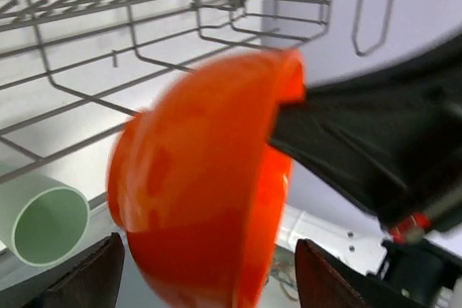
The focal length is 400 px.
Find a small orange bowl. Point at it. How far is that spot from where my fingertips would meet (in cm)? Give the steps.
Where the fingertips would meet: pixel (207, 244), depth: about 14.9 cm
Small orange bowl: pixel (199, 179), depth: about 11.2 cm
Forward = object depth - fingertip depth = 11.2 - 14.9 = -3.7 cm
Right of the fingertips: about -0.1 cm
Down from the fingertips: about -2.3 cm
Straight-line distance = sqrt(forward^2 + right^2 + down^2) = sqrt((-3.7)^2 + (-0.1)^2 + (-2.3)^2) = 4.4 cm
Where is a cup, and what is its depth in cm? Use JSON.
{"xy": [35, 214], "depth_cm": 40.9}
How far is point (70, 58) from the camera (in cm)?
42.2
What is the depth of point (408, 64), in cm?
17.1
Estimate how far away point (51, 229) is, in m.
0.397
